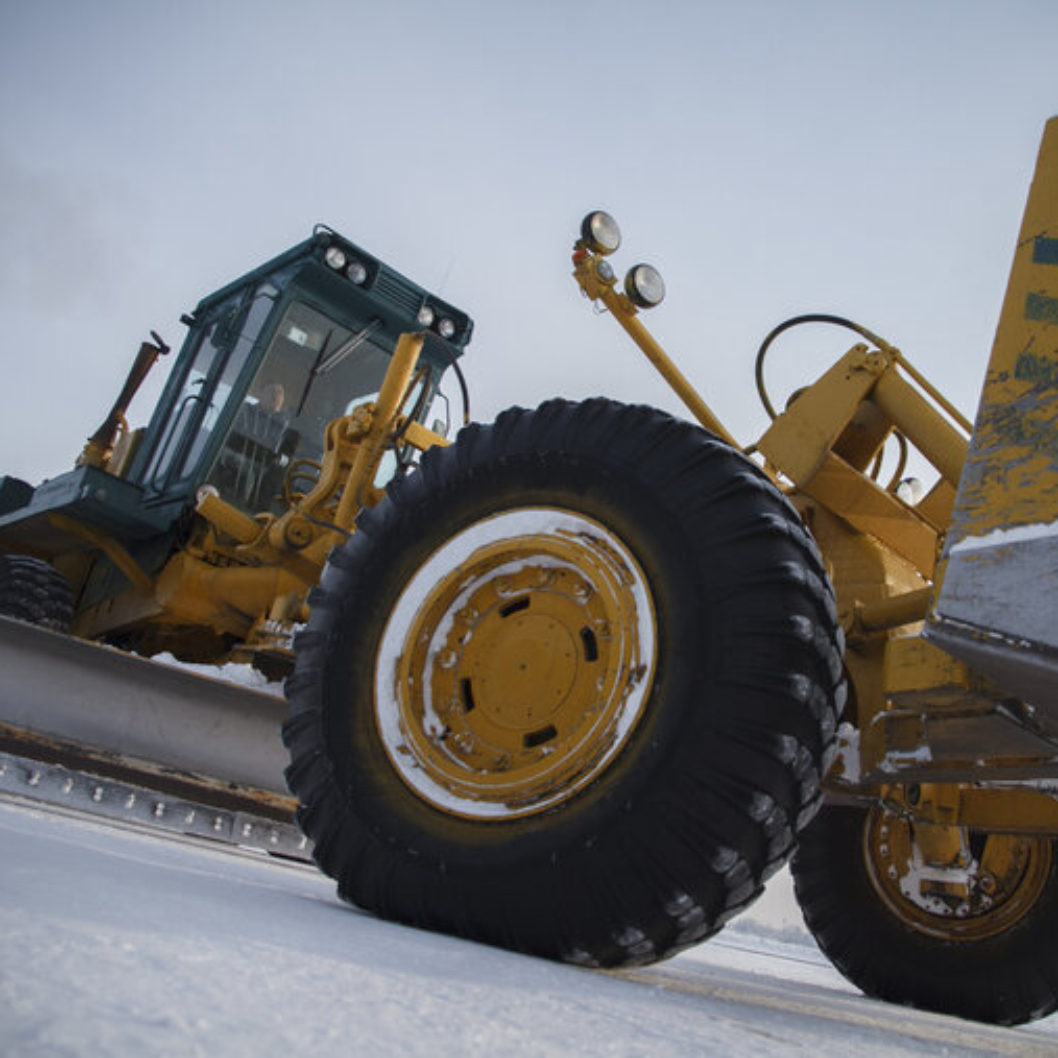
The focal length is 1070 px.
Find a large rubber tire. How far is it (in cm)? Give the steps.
Location: (652, 773)
Opposite edges: (389, 915), (756, 468)
Apparent size = √((756 − 389)² + (915 − 468)²) = 578 px
Real size ≈ 148.0 cm
Depth = focal length × real size / apparent size = 1070 × 148.0 / 578 = 274.0 cm
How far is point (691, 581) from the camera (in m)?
2.726
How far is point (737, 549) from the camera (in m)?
2.715
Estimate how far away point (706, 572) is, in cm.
271.5
